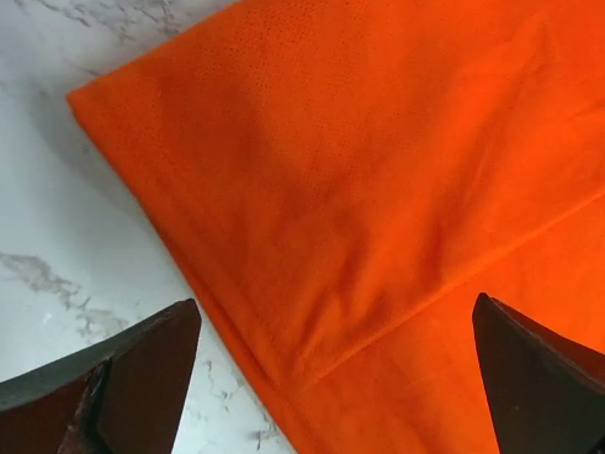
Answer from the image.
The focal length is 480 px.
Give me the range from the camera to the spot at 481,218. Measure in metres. Close to 0.199 m.
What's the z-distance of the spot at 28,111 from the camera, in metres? Roughly 0.158 m from the viewpoint.
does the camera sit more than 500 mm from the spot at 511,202 no
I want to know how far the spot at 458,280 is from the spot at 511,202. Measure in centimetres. It's about 4.0 cm.
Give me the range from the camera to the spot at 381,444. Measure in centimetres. It's about 22.5 cm away.
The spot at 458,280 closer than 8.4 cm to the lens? no
